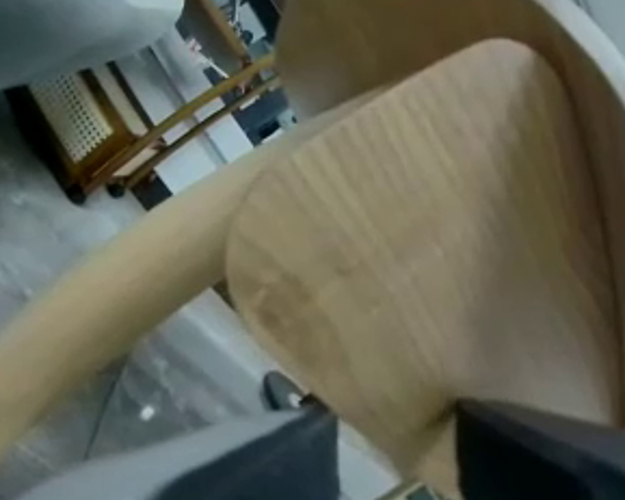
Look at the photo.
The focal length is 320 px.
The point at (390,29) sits 13 centimeters from the camera.
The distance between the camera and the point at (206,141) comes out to 96 centimeters.
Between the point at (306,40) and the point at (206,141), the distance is 82 centimeters.
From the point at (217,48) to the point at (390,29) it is 69 centimeters.
